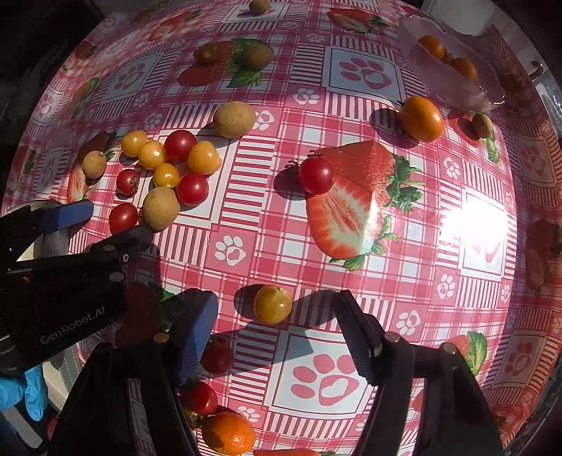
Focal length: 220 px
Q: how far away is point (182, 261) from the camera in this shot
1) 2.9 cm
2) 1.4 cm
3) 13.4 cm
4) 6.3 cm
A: 3
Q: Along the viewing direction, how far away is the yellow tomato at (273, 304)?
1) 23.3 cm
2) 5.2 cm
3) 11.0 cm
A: 3
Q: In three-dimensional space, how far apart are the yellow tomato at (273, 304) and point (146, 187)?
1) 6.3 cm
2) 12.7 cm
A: 2
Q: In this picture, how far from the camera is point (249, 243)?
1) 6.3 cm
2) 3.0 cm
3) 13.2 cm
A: 3
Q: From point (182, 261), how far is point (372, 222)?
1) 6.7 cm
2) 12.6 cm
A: 2
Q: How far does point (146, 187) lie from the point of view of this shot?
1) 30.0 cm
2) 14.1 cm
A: 2
